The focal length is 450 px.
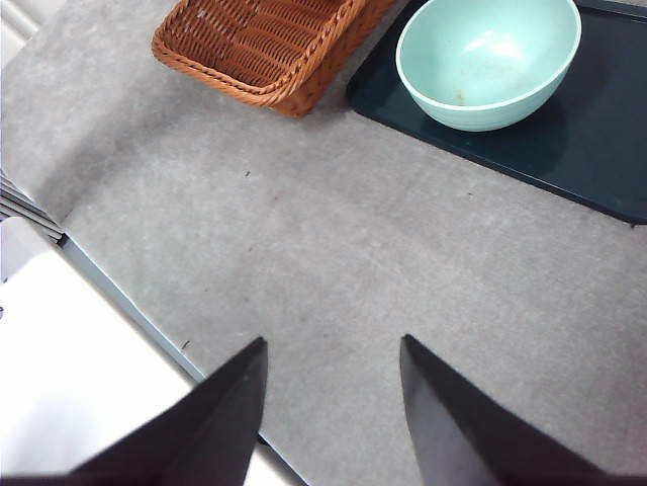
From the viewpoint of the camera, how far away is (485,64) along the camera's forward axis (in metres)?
0.36

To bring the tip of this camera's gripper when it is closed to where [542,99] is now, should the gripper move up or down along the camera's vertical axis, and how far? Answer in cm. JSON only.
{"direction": "up", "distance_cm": 12.3}

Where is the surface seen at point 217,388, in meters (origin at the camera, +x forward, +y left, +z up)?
(0.093, 0.023, -0.030)

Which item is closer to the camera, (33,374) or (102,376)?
(102,376)

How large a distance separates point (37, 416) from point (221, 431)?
38.8 centimetres

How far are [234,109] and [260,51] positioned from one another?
0.216 ft

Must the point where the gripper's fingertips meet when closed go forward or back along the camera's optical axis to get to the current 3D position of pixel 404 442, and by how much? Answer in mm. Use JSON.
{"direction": "forward", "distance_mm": 160}

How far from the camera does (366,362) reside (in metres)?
0.31

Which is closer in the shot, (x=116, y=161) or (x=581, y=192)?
(x=581, y=192)

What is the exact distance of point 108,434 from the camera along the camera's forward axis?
353 mm

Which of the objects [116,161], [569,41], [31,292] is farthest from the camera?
[116,161]

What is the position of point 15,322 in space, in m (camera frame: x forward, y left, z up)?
(0.435, 0.300, -0.077)

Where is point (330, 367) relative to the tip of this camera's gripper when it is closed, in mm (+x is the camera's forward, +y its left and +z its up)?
(194, 2, -58)

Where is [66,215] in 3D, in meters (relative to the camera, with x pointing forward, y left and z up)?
(0.474, 0.275, 0.027)

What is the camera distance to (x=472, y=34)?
363mm

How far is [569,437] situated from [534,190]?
0.520ft

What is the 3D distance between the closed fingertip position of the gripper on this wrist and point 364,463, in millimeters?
196

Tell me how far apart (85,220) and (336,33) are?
30.6 cm

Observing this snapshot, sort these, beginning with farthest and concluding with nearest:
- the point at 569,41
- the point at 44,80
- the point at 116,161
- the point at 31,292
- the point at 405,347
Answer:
1. the point at 44,80
2. the point at 116,161
3. the point at 31,292
4. the point at 569,41
5. the point at 405,347

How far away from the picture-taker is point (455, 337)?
0.30 m

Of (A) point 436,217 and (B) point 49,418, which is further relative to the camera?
(B) point 49,418

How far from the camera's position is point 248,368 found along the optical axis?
10.2 cm

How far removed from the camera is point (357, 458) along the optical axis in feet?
0.95

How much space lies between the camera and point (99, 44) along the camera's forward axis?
586mm

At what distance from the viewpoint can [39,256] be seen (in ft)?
1.51

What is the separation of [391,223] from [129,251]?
0.810ft

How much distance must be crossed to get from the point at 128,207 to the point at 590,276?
40.0 centimetres
